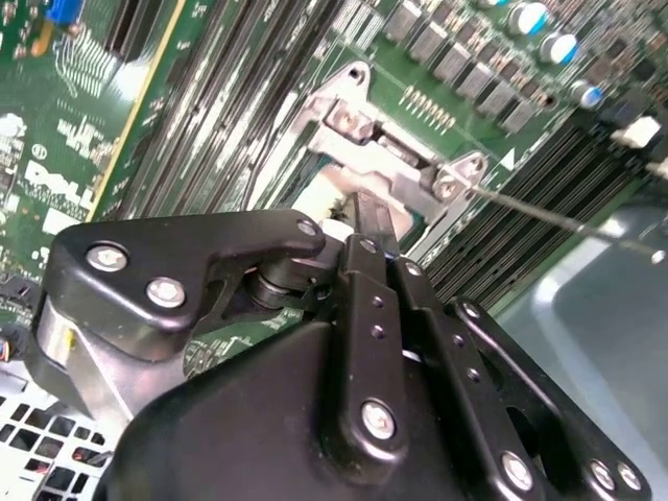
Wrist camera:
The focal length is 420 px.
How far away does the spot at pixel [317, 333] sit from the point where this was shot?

About 8.3 cm.

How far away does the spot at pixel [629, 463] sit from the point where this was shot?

About 8.6 cm.

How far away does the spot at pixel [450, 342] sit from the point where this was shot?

About 9.1 cm.

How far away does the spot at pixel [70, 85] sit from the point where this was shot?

About 14.0 cm.

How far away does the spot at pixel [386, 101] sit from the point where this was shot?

About 14.4 cm.

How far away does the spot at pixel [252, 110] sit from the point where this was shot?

About 14.4 cm.

